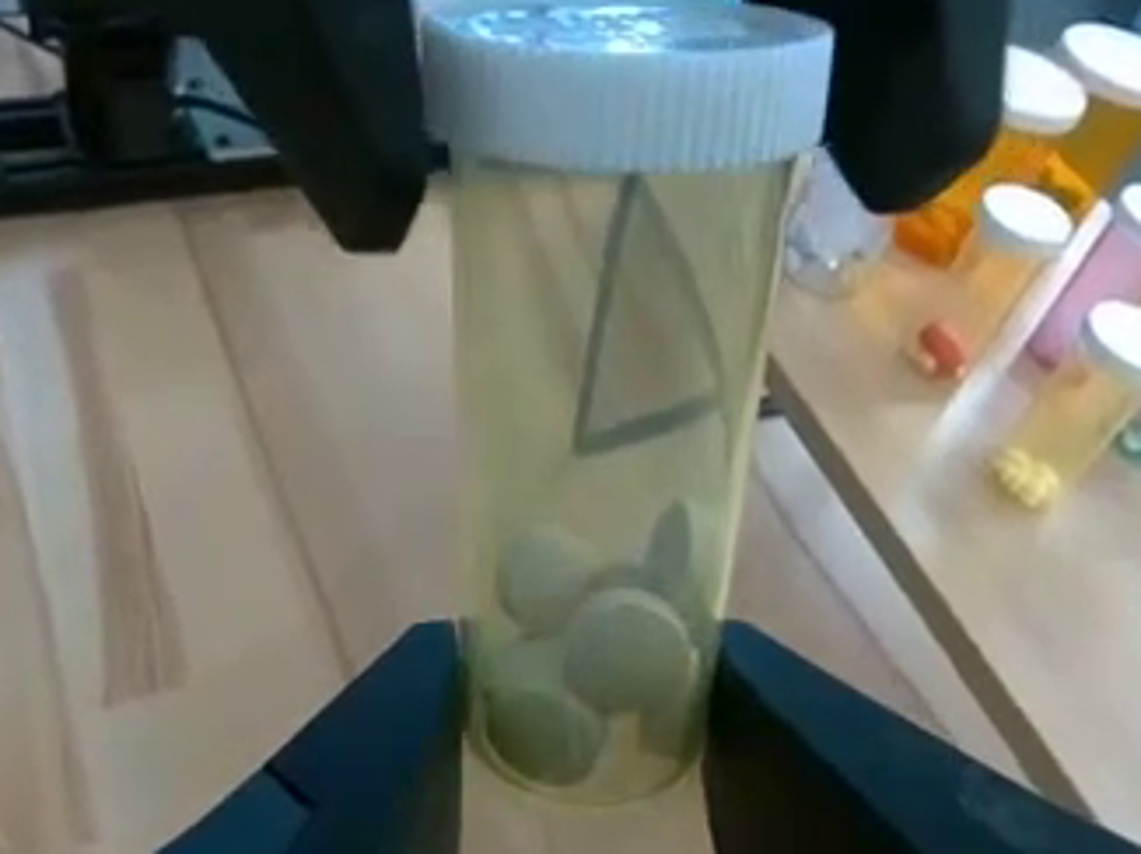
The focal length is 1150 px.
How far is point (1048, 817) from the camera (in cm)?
6.8
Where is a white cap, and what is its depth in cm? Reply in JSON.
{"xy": [1121, 64], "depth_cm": 39.1}
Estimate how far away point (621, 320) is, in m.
0.08
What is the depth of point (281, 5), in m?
0.07
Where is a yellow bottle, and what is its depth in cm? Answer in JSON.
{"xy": [1044, 99], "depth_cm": 36.6}
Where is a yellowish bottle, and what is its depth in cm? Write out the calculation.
Location: (1128, 358)
Opposite edges: (1051, 376), (1115, 435)
Span in pixels = sqrt((1115 - 1051)**2 + (435 - 376)**2) = 87 px
Real span ~ 2.4 cm
Distance = focal length * real span / span in pixels = 1150 * 2.4 / 87 = 31.7 cm
